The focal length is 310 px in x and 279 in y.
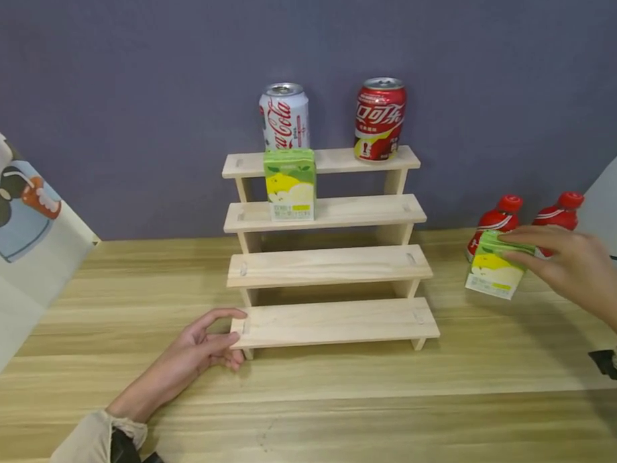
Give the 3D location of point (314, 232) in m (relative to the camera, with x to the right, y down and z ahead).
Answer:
(0.012, 0.003, 0.644)

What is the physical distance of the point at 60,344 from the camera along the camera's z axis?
0.487 metres

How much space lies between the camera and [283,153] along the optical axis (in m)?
0.400

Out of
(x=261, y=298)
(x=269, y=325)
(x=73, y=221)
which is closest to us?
(x=269, y=325)

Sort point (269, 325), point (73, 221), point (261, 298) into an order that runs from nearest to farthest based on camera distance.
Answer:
point (269, 325) → point (261, 298) → point (73, 221)

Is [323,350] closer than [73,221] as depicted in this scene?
Yes

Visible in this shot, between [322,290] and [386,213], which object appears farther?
[322,290]

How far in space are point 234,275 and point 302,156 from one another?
209 millimetres

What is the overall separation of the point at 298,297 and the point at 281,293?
0.030m

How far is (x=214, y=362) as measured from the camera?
0.458 metres

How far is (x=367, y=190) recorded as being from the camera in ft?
1.882

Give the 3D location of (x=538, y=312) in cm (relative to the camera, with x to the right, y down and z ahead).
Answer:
(36.5, 14.3, 50.3)

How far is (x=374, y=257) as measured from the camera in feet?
1.567

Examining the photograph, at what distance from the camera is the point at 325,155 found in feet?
1.638

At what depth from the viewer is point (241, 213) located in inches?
18.67

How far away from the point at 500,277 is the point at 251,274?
0.357m

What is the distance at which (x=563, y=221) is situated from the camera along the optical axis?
52.5 cm

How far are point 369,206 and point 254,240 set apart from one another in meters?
0.285

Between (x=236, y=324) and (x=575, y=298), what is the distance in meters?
0.414

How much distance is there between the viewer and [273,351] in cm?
46.9

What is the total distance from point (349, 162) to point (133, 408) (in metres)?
0.453

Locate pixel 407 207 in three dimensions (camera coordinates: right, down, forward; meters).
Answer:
(0.149, -0.040, 0.474)

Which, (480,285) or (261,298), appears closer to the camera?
(480,285)
